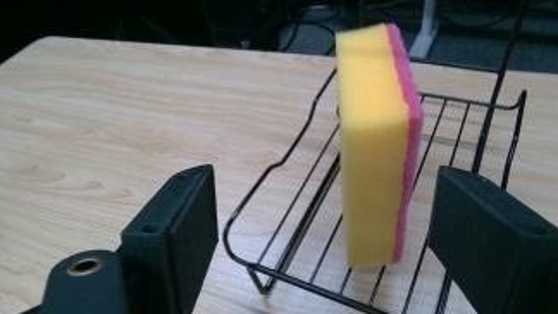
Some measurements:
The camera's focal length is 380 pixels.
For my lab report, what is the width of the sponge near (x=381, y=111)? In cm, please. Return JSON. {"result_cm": 2.9}
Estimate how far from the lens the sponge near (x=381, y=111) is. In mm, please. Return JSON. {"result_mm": 138}
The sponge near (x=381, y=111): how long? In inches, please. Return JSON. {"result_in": 4.8}
